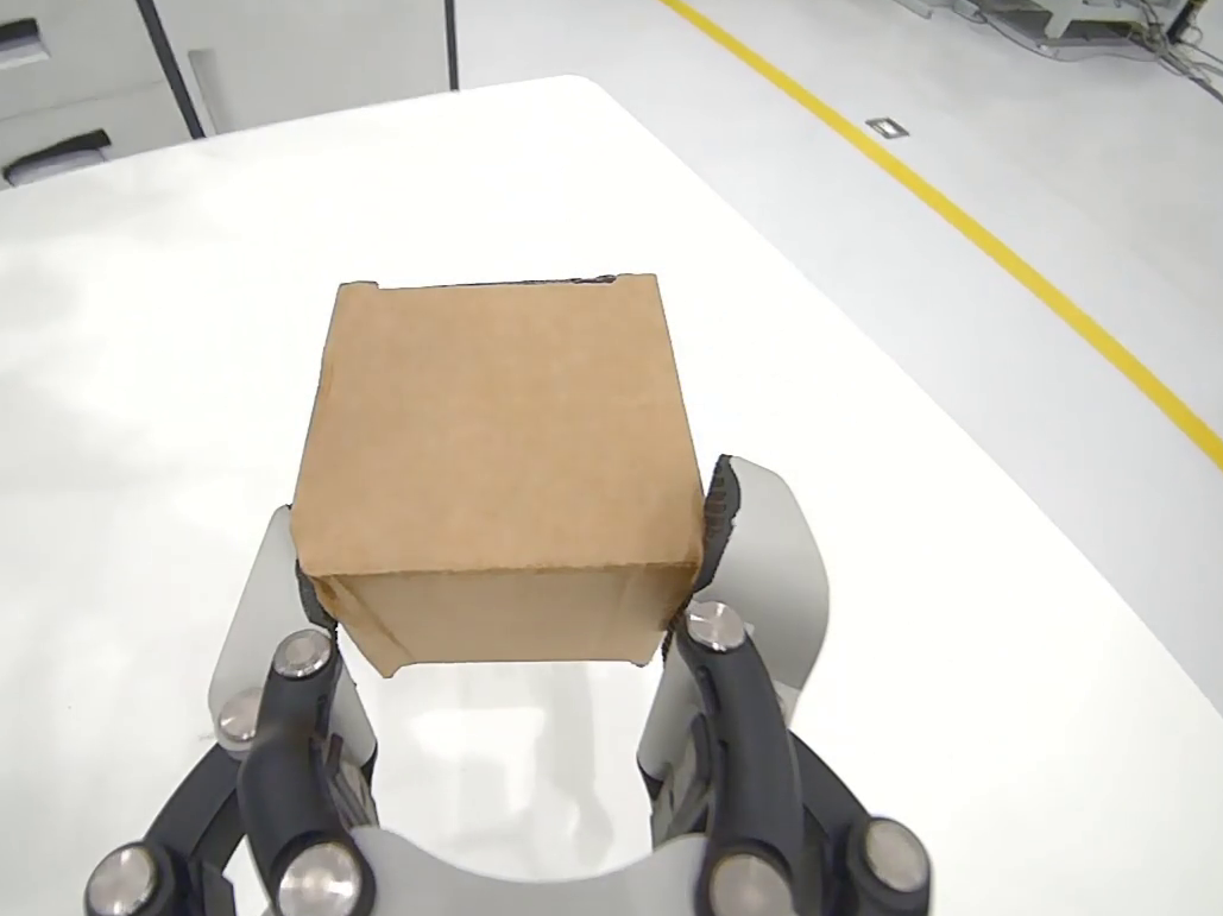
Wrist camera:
The carton — depth, in inches?
4
What's the grasp width for the carton, in inches?
3
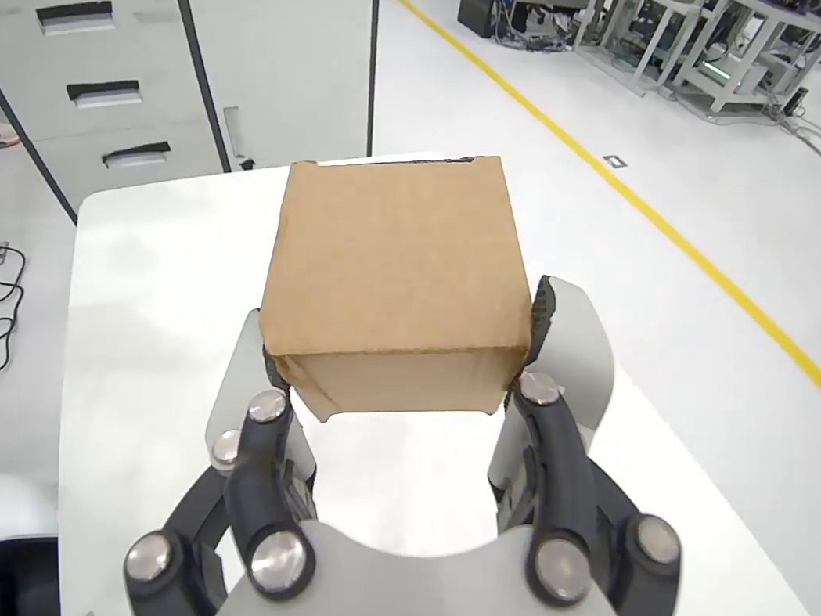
The carton — depth, in inches?
4
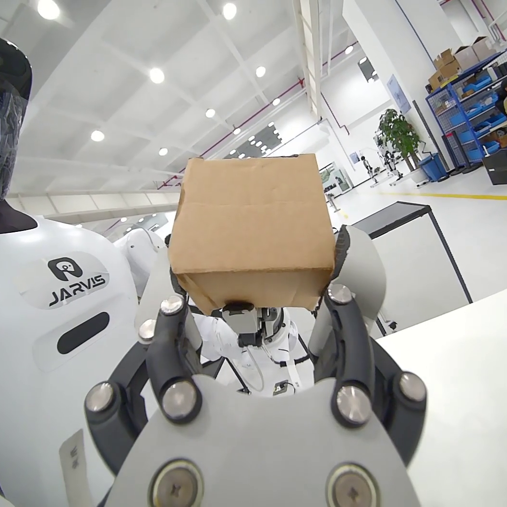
The carton — depth, in inches?
4
